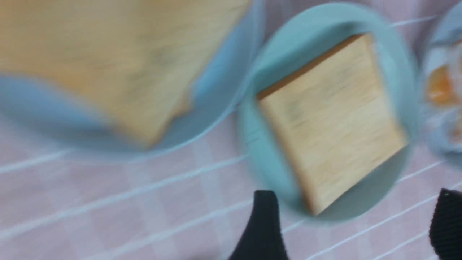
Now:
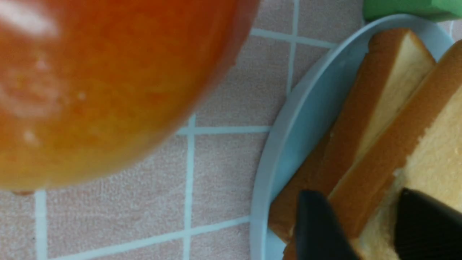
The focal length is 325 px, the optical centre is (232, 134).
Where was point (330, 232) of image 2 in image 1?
on the gripper
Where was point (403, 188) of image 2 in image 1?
moved
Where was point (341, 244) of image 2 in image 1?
on the gripper
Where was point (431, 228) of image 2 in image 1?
on the gripper
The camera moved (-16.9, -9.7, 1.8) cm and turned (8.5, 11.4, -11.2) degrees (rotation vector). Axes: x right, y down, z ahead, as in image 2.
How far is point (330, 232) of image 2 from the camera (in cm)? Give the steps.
Match in image 1: it moves with the camera, so can't triangulate
Depth ≈ 9.1 cm
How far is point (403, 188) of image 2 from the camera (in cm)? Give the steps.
Match in image 1: it moved, so can't triangulate
Depth ≈ 11.3 cm
